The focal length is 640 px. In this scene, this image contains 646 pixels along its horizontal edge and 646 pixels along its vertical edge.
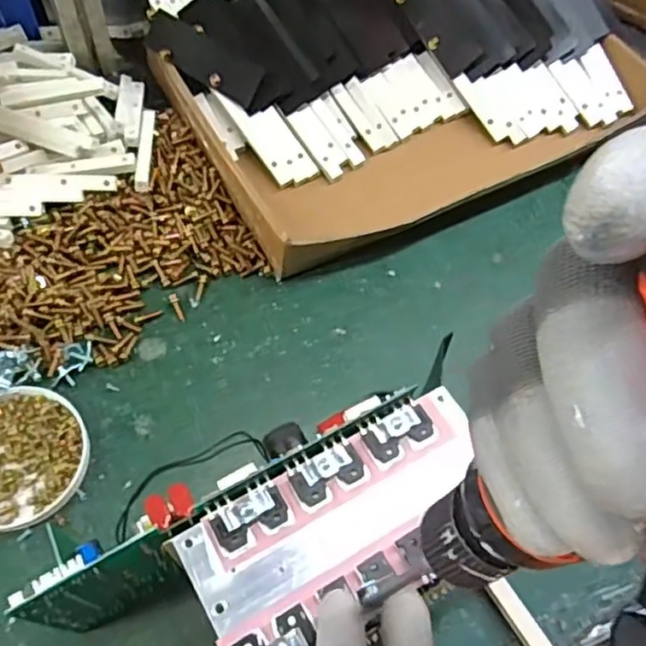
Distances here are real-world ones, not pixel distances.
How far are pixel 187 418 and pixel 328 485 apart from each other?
17.1cm

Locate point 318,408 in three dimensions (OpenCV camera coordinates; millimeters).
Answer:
(-4, 64, 478)

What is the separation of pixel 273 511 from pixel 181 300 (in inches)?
9.49

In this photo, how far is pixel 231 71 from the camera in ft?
1.89

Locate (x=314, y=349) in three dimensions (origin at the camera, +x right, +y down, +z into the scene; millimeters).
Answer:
(-7, 21, 503)

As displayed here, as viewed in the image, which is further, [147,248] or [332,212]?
[332,212]

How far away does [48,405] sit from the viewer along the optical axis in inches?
18.09

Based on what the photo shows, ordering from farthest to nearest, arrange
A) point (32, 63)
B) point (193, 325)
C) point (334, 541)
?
point (32, 63) > point (193, 325) > point (334, 541)

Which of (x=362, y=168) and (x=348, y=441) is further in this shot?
(x=362, y=168)

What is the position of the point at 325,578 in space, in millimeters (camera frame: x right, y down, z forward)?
(1, 126, 313)

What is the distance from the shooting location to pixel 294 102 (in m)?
0.59

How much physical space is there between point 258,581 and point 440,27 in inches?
20.72

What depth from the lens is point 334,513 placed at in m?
0.33

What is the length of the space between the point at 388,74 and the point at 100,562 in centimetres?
50.5

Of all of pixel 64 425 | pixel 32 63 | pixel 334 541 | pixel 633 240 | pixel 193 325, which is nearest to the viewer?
pixel 633 240

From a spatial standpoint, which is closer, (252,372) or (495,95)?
(252,372)

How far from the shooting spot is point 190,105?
0.57m

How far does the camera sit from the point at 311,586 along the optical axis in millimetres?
311

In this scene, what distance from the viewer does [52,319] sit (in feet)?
1.61

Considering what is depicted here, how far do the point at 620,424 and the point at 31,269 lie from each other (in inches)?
19.09

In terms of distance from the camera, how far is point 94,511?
433 mm

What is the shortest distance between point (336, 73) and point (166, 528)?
1.476 feet

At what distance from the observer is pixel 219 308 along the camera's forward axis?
1.700ft
